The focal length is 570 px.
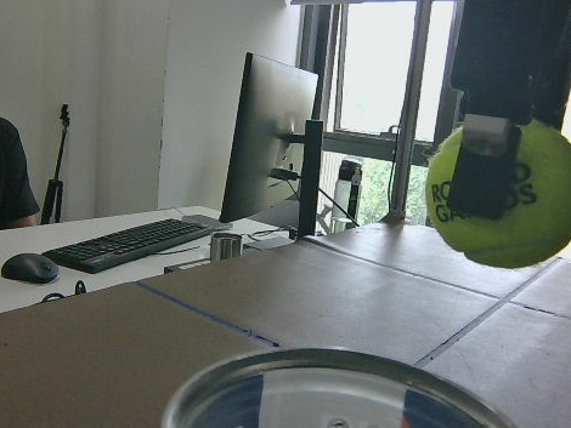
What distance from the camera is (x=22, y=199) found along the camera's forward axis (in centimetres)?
146.9

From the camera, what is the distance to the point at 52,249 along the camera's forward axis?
4.115 ft

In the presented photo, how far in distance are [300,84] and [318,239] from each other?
0.409 metres

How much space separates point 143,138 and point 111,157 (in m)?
0.230

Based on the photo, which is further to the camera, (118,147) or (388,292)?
(118,147)

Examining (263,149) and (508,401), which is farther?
(263,149)

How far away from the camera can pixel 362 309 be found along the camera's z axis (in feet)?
2.551

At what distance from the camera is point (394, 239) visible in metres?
1.213

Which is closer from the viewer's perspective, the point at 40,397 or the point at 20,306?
the point at 40,397

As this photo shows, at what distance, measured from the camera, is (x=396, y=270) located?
988 millimetres

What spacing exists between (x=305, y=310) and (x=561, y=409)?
0.322 m

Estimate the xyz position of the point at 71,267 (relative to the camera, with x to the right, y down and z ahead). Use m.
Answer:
(-0.428, 0.107, 1.142)

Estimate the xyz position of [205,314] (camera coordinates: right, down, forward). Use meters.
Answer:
(-0.100, 0.126, 0.714)

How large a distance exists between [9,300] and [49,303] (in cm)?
31.2

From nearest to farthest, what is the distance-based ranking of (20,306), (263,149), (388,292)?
1. (388,292)
2. (20,306)
3. (263,149)

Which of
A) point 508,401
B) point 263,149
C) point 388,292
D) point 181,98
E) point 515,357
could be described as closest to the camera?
point 508,401

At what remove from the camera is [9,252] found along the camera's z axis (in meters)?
1.200

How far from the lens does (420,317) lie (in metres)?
0.771

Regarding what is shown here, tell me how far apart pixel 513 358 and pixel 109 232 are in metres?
1.052

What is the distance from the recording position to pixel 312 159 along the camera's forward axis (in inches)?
49.38

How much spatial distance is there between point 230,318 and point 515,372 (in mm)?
338

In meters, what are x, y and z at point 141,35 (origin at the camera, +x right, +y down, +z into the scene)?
(-0.614, -0.763, 2.410)

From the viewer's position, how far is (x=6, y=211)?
144.3 cm
